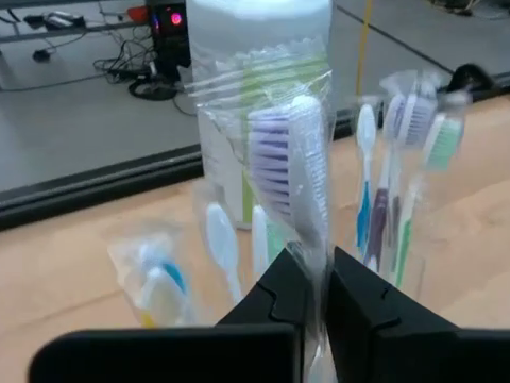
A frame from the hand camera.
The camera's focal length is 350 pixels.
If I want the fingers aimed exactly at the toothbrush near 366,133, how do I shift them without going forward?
right: 4.9 cm and up: 1.4 cm
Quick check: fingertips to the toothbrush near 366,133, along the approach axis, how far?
14.3 cm
